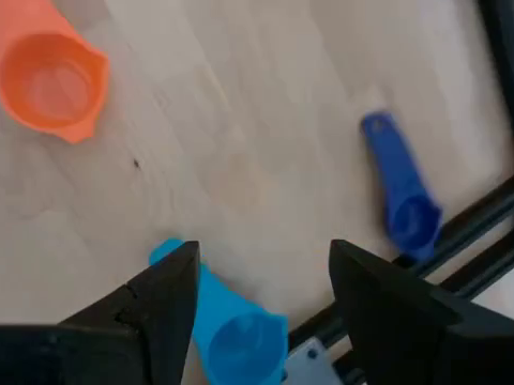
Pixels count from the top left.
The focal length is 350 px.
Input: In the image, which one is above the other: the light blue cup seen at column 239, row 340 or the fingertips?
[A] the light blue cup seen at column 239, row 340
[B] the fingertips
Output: [B]
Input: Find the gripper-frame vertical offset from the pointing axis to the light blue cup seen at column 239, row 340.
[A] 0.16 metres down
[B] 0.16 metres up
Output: [A]
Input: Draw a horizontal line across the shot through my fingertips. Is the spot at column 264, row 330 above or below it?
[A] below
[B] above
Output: [A]
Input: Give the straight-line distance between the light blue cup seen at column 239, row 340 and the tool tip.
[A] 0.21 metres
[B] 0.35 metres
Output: [A]
